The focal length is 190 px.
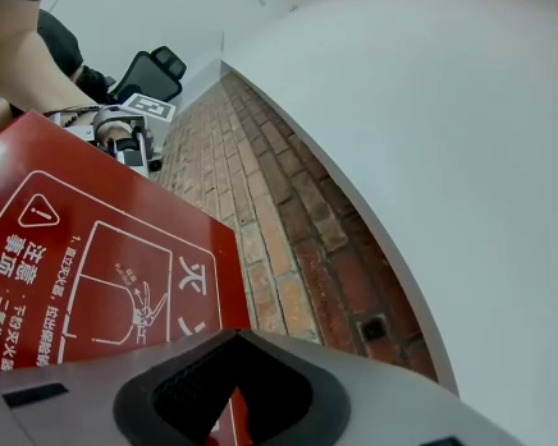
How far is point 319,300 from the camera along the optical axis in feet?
1.10

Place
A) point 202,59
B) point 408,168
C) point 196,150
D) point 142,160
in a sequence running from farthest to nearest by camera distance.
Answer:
point 202,59 → point 196,150 → point 408,168 → point 142,160

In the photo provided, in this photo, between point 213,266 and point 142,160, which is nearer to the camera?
point 213,266

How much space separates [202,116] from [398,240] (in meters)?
1.48

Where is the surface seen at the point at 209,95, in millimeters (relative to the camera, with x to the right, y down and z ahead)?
(-597, -1209, 1545)

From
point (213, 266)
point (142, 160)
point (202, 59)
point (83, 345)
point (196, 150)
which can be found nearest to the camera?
point (83, 345)

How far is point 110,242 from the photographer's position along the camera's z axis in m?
0.09

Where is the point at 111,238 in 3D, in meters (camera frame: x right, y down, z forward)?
(-0.099, 0.008, 0.089)

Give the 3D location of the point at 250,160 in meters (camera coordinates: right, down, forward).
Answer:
(-0.095, -0.219, 0.653)

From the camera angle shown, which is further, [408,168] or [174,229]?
[408,168]

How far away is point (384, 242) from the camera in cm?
23.3

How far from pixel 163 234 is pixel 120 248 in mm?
30

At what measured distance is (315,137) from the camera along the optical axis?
0.33 m

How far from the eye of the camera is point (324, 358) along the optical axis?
7.4 centimetres

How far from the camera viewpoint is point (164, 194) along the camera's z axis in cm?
12.7

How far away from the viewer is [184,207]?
138mm

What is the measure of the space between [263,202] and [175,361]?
47.4 centimetres

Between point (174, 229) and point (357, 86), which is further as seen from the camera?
point (357, 86)

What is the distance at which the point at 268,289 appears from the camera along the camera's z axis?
0.39 m

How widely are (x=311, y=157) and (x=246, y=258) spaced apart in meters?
0.32

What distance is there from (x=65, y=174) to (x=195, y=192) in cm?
71.7

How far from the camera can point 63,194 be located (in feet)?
0.19

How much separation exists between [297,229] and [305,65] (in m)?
0.50
